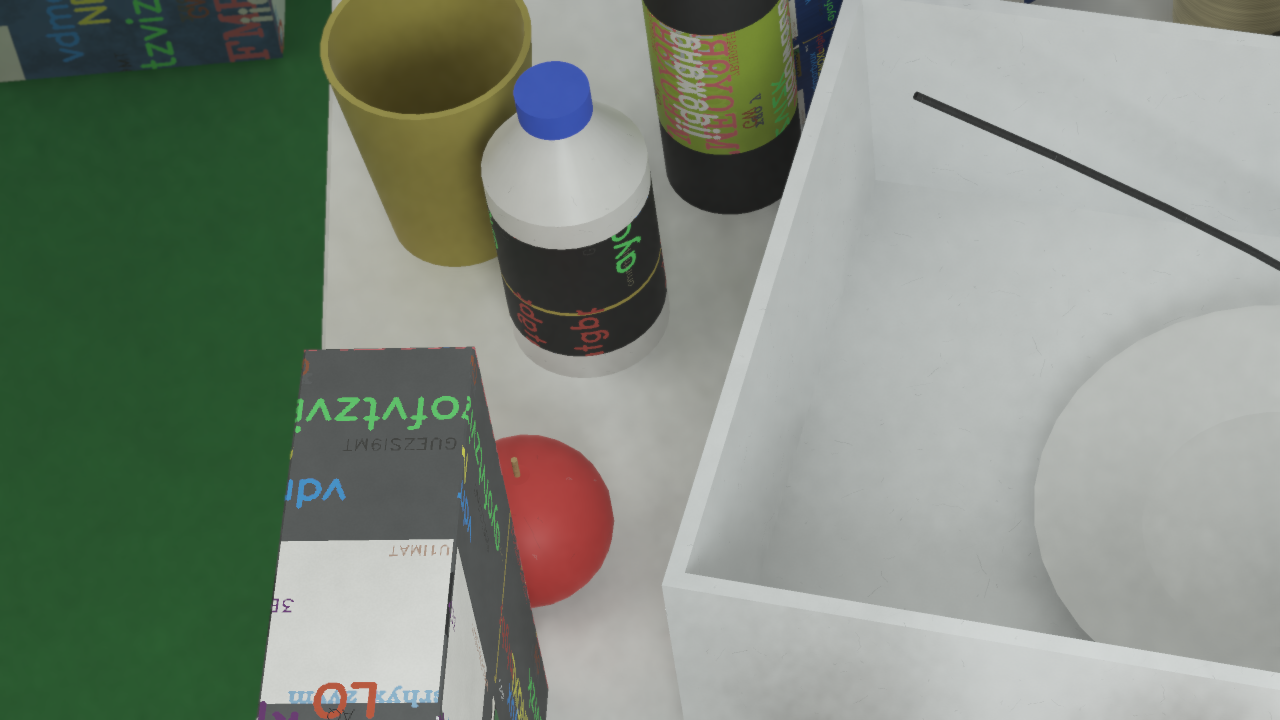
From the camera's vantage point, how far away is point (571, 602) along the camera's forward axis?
1.528 m

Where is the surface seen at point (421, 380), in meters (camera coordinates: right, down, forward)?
(-0.075, 0.007, 1.320)

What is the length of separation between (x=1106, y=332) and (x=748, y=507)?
0.632 feet

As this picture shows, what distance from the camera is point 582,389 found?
159.1 centimetres

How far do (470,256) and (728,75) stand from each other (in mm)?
145

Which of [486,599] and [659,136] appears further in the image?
[659,136]

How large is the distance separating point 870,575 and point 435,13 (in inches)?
12.04

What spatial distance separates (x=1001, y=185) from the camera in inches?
63.82

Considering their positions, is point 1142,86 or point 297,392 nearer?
point 1142,86

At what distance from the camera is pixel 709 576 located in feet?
4.689

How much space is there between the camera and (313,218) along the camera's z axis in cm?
279.8

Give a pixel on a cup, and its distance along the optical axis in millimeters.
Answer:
[425, 78], 1634 millimeters

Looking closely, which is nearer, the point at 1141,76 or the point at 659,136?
the point at 1141,76

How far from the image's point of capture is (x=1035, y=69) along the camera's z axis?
1.556 metres

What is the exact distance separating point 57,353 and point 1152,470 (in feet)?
4.483

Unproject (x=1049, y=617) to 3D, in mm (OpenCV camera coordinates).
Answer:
(160, 101, 1498)

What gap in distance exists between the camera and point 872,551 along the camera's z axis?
1.525m

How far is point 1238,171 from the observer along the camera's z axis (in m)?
1.574
